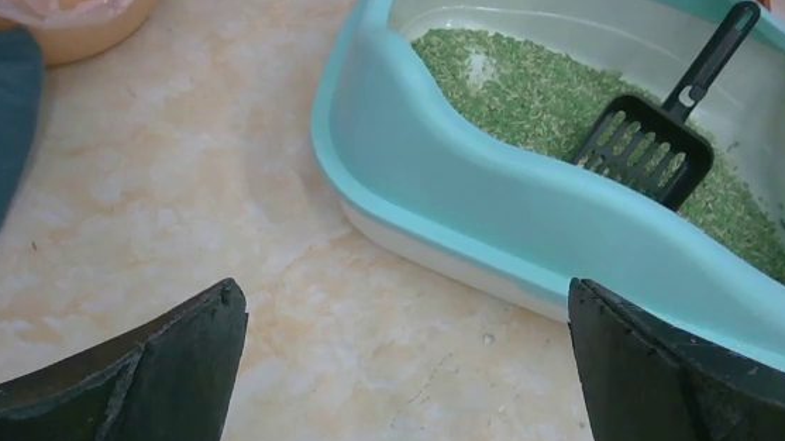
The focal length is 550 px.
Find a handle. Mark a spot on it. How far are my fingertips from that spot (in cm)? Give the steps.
Where the fingertips would meet: pixel (408, 294), depth ~ 14.9 cm
Handle: pixel (727, 38), depth ~ 44.2 cm
Forward = object depth - fingertip depth = 44.2 - 14.9 = 29.3 cm
Right of the fingertips ~ 26.1 cm
Down from the fingertips ~ -16.9 cm
Straight-line distance = sqrt(forward**2 + right**2 + down**2) = sqrt(29.3**2 + 26.1**2 + (-16.9)**2) = 42.7 cm
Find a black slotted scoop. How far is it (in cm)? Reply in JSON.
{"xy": [640, 144], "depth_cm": 49.1}
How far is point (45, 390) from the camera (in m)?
0.077
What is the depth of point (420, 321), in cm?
41.1
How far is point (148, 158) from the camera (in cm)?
43.4
